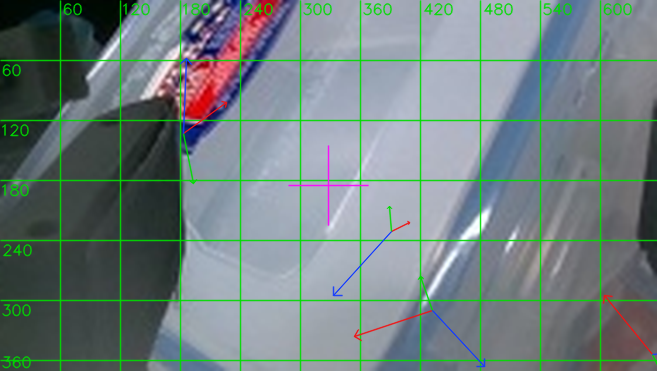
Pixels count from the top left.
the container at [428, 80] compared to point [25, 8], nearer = The container at [428, 80]
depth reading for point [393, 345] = 9.3 cm
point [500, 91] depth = 10.2 cm
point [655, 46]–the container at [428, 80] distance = 3.4 cm
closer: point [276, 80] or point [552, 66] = Point [552, 66]
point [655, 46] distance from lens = 10.6 cm
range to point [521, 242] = 9.4 cm
